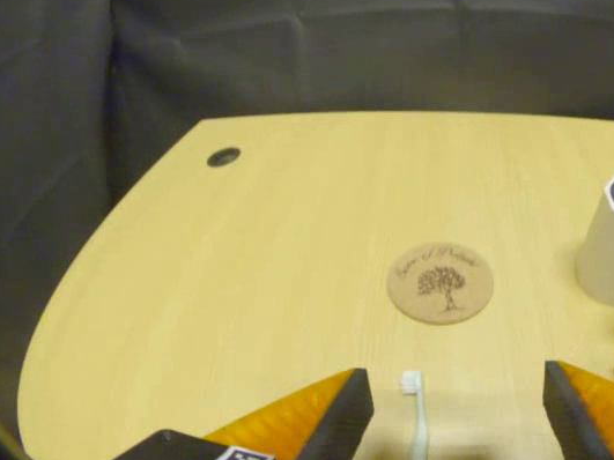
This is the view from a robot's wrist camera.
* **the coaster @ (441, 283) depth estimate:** 33.3 centimetres
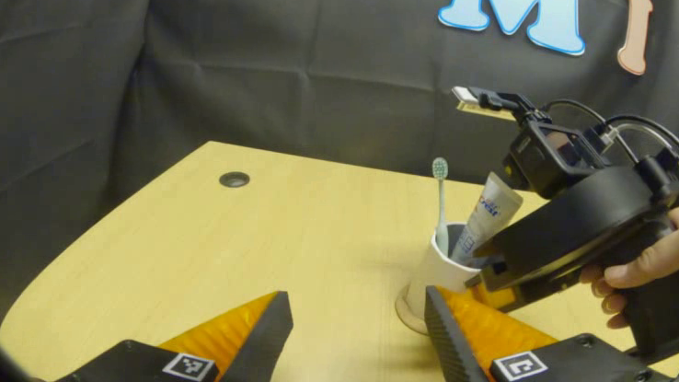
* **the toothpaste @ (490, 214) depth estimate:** 24.3 centimetres
